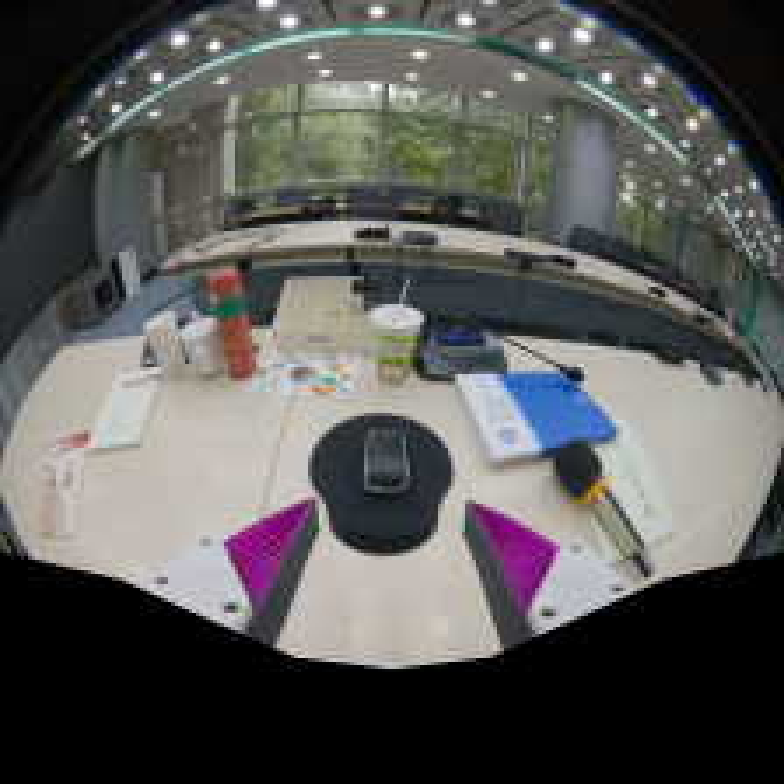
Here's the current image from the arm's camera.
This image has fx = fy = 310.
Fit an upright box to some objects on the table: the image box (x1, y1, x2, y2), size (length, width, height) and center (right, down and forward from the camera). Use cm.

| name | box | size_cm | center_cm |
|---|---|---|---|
| black conference microphone | [553, 441, 654, 578] | [29.9, 6.4, 7.4] | [33.2, 18.8, 32.0] |

